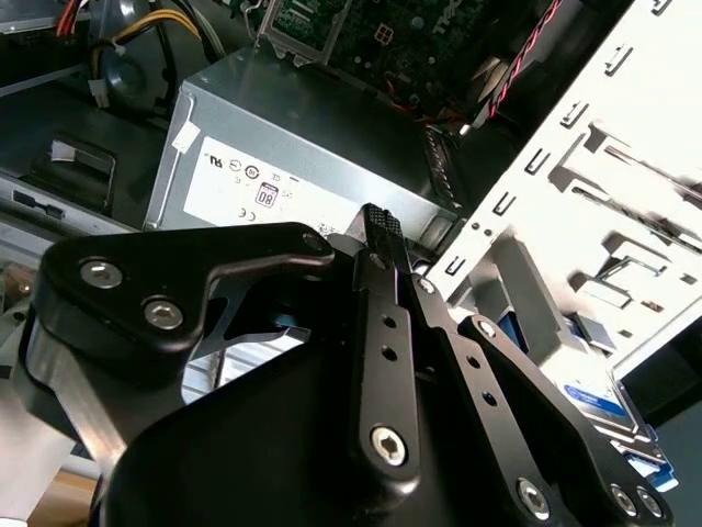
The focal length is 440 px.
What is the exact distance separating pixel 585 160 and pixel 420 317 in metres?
0.31

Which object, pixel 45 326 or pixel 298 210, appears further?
pixel 298 210

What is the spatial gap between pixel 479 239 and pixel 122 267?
0.16 m

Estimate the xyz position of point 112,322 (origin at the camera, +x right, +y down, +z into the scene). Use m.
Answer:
(-0.036, 0.009, 0.066)

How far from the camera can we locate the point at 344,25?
0.29 m

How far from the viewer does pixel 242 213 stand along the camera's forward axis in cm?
21.6

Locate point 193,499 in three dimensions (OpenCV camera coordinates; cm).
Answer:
(-1.9, 3.0, 5.4)

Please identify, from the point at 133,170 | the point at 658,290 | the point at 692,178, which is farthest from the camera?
the point at 658,290

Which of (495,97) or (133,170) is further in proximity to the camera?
(133,170)

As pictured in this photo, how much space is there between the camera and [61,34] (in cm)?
26.6

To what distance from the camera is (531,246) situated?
0.40 metres

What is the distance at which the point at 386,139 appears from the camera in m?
0.25

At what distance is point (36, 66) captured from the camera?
10.39 inches

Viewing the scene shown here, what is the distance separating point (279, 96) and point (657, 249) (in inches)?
14.36

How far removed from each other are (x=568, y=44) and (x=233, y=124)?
14.1 centimetres

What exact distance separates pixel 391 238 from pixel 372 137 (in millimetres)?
113

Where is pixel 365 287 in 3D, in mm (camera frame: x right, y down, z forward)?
(4, 7, 111)

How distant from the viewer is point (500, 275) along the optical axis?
0.38 m

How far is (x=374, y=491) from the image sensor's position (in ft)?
0.19

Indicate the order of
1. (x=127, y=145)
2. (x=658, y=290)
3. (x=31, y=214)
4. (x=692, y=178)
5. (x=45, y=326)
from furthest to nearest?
(x=658, y=290) > (x=692, y=178) > (x=127, y=145) > (x=31, y=214) > (x=45, y=326)

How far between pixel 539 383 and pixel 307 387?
58 millimetres

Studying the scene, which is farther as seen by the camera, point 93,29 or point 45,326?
point 93,29

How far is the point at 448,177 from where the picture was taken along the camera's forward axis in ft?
0.82
